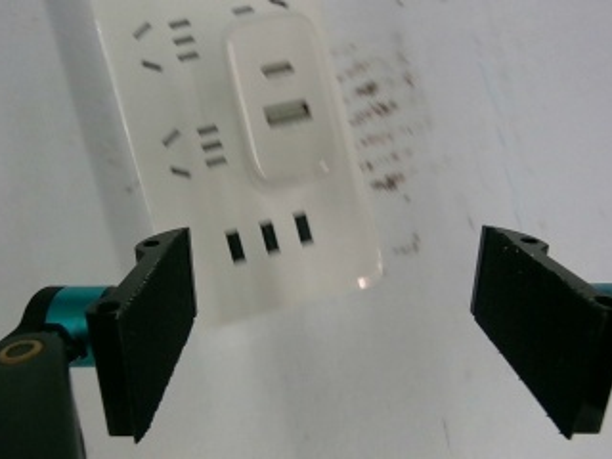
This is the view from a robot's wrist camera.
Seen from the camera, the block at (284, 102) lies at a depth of sixteen centimetres.
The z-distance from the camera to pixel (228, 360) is nineteen centimetres.
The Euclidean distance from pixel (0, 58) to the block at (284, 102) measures thirteen centimetres.
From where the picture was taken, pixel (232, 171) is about sixteen centimetres away.
